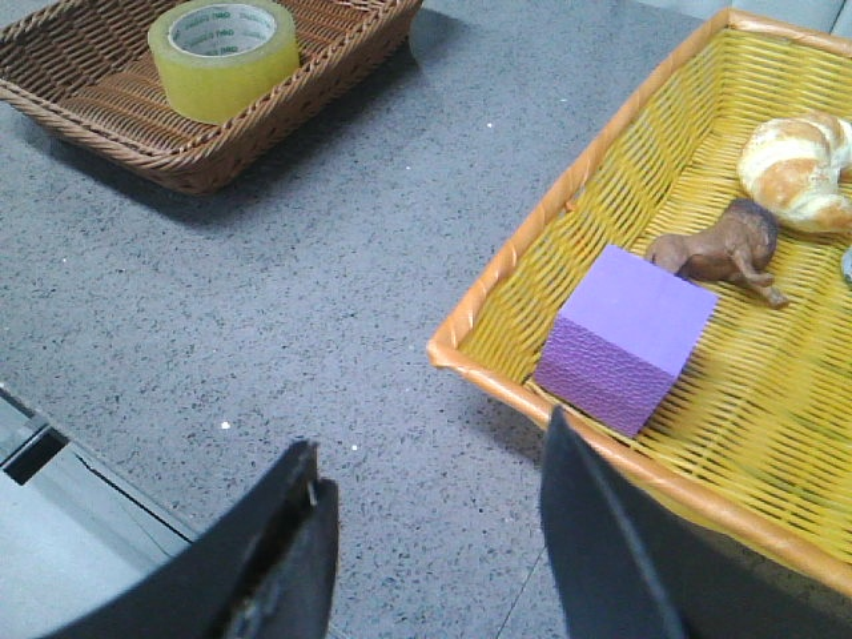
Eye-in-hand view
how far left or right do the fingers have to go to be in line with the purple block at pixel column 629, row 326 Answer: right by 9.3 centimetres
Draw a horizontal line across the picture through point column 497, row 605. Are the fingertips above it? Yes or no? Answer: yes
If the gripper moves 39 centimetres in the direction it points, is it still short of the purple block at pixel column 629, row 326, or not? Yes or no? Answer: no
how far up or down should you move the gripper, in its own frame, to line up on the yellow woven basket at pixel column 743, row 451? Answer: down by 11.8 centimetres
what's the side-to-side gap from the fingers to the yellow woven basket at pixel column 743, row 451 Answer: right by 16.0 centimetres
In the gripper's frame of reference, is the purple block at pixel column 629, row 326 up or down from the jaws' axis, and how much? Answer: down by 4.7 centimetres
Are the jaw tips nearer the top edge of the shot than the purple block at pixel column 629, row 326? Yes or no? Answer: no
